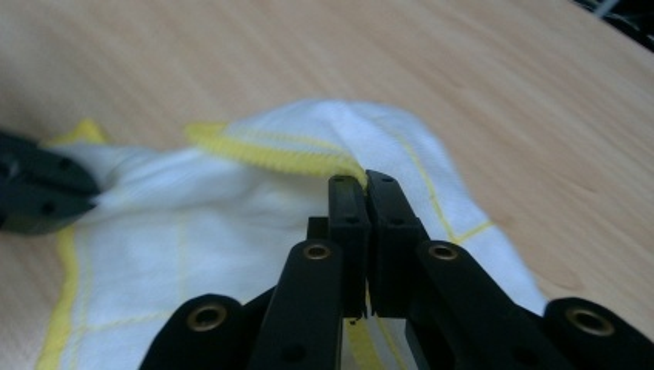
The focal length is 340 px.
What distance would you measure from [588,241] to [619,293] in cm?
2.7

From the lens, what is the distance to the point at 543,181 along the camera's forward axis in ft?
0.625

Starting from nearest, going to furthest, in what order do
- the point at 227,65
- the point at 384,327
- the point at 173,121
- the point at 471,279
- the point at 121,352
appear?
the point at 471,279, the point at 121,352, the point at 384,327, the point at 173,121, the point at 227,65

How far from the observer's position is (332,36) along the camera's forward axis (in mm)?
219

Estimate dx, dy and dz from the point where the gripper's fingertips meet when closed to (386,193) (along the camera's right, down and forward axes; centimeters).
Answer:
(0.8, -0.4, -1.9)

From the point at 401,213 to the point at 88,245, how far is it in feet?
0.359

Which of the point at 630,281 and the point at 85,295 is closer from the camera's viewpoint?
the point at 85,295

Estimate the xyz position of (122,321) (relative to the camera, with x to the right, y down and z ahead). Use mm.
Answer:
(-61, 41, 99)

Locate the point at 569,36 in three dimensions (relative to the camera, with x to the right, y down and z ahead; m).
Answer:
(0.201, -0.122, 0.274)

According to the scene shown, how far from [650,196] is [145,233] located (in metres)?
0.272

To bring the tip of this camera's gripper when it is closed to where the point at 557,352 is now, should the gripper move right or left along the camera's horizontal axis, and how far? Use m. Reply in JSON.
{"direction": "right", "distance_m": 0.023}

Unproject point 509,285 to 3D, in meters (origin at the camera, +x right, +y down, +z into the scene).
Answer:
(0.081, 0.045, 0.147)

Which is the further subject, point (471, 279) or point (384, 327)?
point (384, 327)

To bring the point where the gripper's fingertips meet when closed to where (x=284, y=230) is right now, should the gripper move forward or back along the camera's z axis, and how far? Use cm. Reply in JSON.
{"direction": "forward", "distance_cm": 2.6}

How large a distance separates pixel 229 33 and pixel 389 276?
0.607 feet

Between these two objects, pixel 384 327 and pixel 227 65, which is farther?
pixel 227 65

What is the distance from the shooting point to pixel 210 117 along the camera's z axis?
171mm

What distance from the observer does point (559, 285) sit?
6.28 inches

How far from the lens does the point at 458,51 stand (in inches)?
9.28

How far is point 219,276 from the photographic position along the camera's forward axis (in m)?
0.118

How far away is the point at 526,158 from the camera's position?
0.647ft

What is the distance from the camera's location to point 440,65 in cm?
22.4

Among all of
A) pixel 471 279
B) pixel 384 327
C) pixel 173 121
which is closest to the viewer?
pixel 471 279

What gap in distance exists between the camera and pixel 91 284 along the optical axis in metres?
0.107

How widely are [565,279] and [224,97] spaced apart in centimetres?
19.5

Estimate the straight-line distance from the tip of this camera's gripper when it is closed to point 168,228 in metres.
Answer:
0.071

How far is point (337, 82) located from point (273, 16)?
67 millimetres
